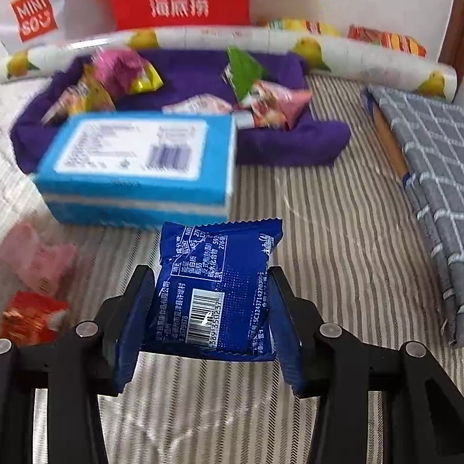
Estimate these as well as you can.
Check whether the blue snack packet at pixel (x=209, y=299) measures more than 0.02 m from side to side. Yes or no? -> Yes.
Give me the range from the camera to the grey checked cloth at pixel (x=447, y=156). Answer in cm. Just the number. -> 25.6
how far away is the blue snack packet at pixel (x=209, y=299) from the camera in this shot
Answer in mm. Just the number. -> 106
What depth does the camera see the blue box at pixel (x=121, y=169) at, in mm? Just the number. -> 203
